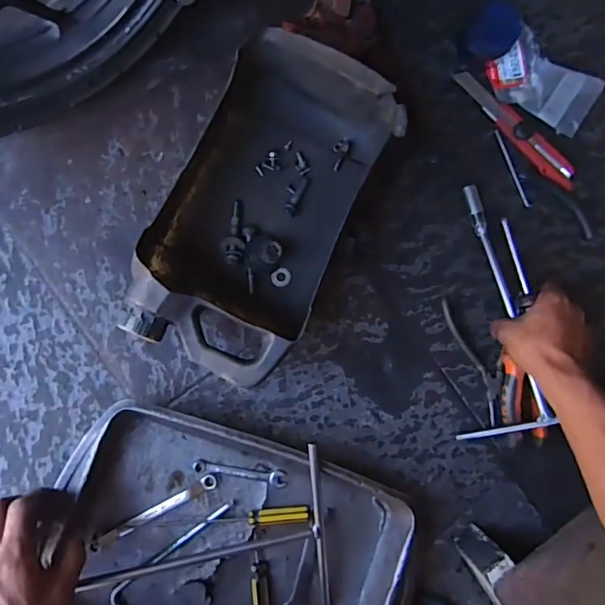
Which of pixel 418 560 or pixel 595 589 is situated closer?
pixel 595 589

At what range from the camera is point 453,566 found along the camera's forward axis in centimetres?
55.5

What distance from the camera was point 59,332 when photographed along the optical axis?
21.03 inches

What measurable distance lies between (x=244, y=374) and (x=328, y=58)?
318mm

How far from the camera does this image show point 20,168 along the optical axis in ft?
1.80

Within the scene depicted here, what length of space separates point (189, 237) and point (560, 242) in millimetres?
437

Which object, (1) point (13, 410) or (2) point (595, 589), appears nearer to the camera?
(2) point (595, 589)

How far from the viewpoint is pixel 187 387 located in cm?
54.8

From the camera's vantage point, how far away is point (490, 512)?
1.849ft

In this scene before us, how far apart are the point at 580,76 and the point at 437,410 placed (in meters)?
0.44

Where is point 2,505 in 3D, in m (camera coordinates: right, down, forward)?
(-0.261, 0.177, 0.434)

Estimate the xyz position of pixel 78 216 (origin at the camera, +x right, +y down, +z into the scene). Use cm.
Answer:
(-24.6, -9.4, 54.9)

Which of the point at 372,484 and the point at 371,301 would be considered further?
the point at 371,301

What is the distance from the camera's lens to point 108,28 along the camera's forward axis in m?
0.50

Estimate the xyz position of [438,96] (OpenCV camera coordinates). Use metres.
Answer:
(0.164, -0.247, 0.599)

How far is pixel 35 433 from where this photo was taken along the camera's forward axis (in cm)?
52.1

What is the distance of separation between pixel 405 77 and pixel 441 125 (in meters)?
0.07

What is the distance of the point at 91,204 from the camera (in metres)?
0.55

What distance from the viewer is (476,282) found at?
1.937 ft

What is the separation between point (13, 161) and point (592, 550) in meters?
0.71

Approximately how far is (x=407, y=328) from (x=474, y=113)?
277 millimetres
